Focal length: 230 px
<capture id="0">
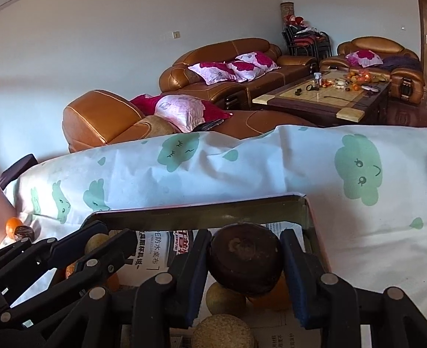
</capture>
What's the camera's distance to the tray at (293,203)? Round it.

16 cm.

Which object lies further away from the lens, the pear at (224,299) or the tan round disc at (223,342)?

The pear.

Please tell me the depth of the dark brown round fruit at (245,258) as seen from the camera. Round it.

10 cm.

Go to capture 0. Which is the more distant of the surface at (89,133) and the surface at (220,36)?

The surface at (220,36).

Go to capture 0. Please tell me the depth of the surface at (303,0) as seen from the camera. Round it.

310 cm.

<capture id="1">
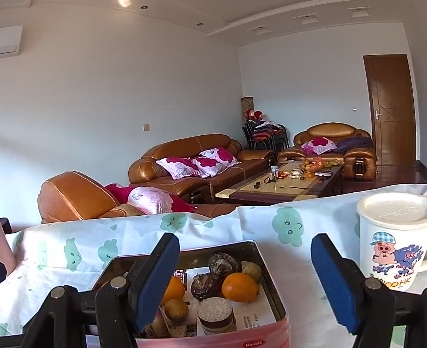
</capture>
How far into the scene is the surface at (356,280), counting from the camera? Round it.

7 cm.

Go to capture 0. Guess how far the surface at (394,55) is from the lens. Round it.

221 cm.

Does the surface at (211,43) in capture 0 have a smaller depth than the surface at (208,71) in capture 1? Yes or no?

Yes.

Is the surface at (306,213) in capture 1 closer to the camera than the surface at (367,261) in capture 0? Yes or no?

No.

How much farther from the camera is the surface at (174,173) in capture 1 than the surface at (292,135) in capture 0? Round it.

229 cm.

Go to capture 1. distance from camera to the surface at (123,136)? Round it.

269 cm.

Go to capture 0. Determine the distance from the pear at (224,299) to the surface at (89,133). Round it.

125 cm.

